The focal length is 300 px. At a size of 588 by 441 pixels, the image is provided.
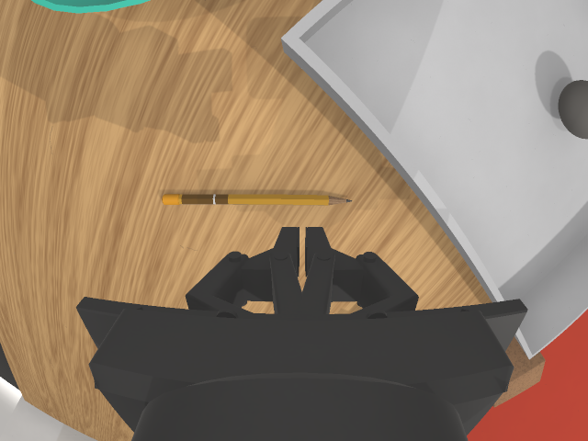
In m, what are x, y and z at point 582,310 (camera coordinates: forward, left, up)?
(0.174, -0.259, -0.081)

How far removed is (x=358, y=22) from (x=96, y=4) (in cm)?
13.3

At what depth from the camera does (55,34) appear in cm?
13.0

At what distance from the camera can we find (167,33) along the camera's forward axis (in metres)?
0.140

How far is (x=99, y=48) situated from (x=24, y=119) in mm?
90

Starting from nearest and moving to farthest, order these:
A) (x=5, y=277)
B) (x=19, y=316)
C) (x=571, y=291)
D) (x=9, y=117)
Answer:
(x=9, y=117), (x=571, y=291), (x=5, y=277), (x=19, y=316)

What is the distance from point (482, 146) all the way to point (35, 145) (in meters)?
0.323

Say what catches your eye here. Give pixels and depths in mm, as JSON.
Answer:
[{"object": "ball", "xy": [575, 107], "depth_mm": 127}, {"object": "bin", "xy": [473, 130], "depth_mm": 166}, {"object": "pencil", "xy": [251, 199], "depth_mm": 183}]

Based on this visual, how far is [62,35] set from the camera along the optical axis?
0.431 feet

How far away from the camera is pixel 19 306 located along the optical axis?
245 millimetres

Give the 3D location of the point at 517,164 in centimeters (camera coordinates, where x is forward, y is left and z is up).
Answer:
(17.6, -16.3, 4.1)

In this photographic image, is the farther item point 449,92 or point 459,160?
point 459,160

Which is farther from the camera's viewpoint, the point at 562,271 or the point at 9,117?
the point at 562,271

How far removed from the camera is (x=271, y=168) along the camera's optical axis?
0.593ft

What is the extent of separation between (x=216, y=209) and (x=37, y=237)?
181 millimetres

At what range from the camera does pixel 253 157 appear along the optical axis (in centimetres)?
17.7

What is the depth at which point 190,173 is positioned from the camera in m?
0.181

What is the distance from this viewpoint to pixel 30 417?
0.377 m
